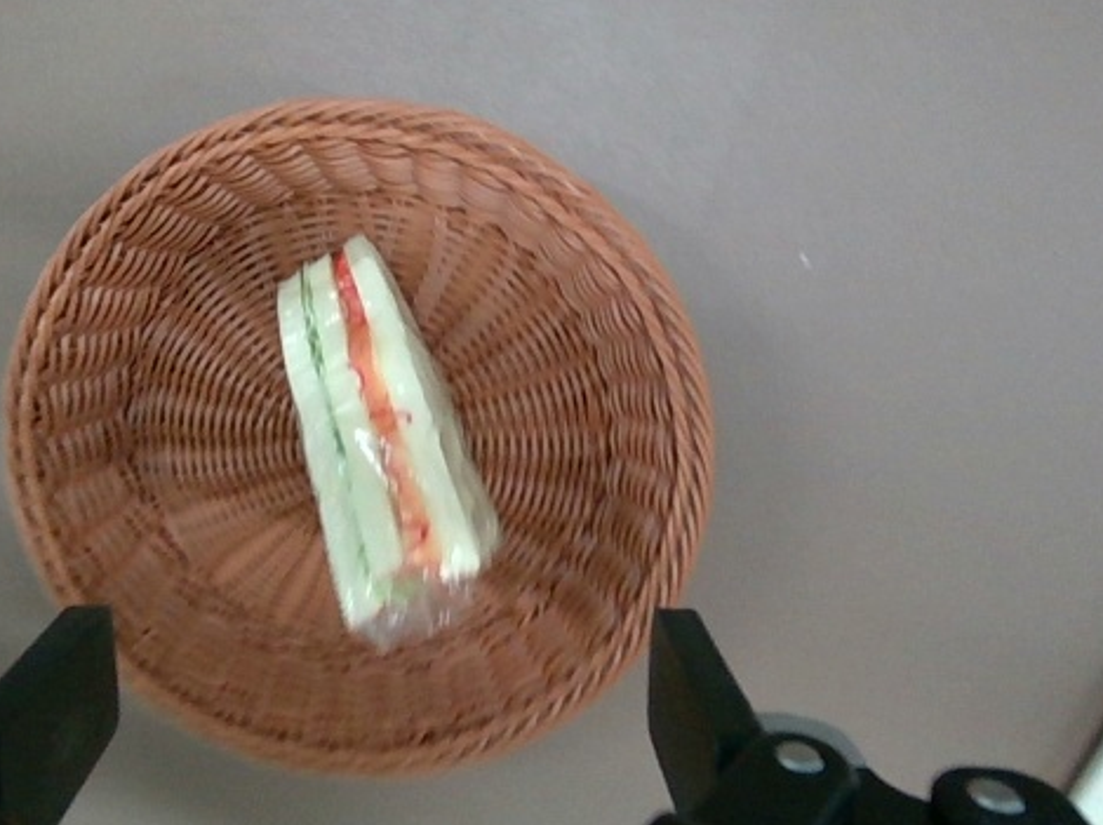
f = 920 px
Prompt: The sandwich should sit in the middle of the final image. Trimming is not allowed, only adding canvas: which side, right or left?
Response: left

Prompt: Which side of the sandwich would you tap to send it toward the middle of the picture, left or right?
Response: left

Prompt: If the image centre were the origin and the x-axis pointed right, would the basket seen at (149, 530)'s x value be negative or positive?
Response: negative

